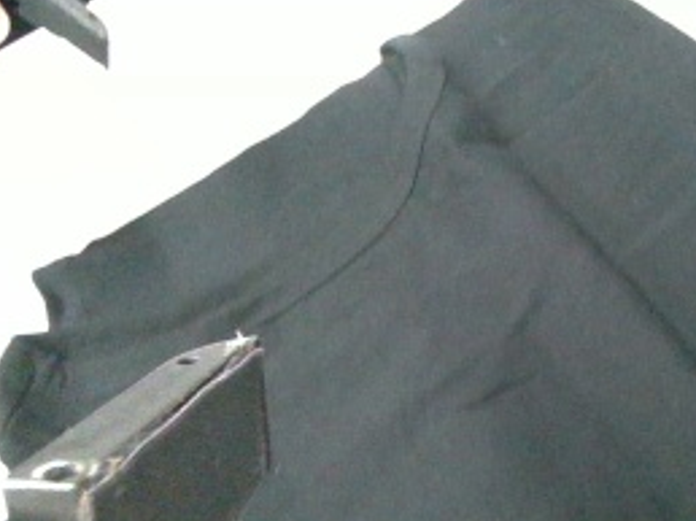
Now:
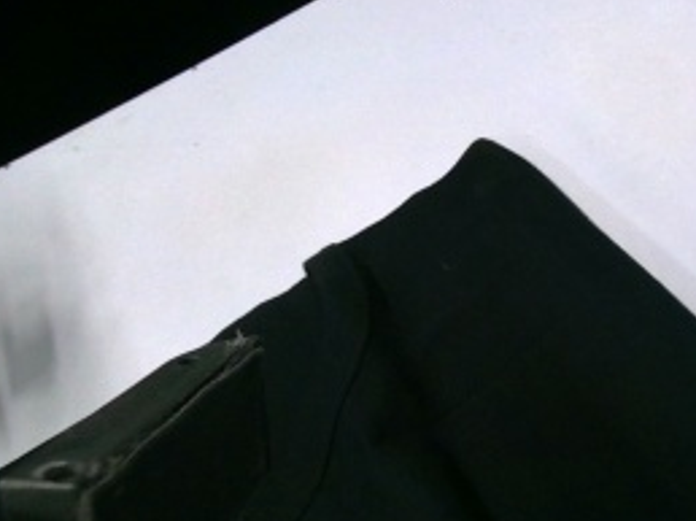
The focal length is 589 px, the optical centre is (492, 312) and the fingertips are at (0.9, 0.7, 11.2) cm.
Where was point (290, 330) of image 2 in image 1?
[372, 96]
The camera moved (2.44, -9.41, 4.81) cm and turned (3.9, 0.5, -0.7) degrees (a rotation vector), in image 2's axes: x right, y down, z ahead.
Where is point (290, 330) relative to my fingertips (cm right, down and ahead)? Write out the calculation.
In image 1: (372, 96)
Lens distortion: small
With the camera's turn undone = (372, 96) rotated by (-3.9, -0.5, 0.7) degrees = (372, 139)
Shift in y = 139 - 330 = -191 px
Pixels from centre = 139 - 312 = -173 px
Depth = (focal length * move down - pixels from centre * move ahead) / shift = (589 * (-9.41) - (-173) * 4.81) / (-191) = (-5542.49 - (-832.13)) / (-191) = -4710.36 / (-191) = 24.7 cm
Right of the camera = (x - centre x) * depth / focal length = (290 - 492) * 24.7 / 589 = -8.5 cm
Down from the camera = (y - centre y) * depth / focal length = (330 - 312) * 24.7 / 589 = 0.8 cm
From the fingertips = (right, down, depth) - fingertips = (-8.5, 0.8, 24.7) - (0.9, 0.7, 11.2) = (-9.4, 0.1, 13.5) cm
Is that point where the fingertips would close? no
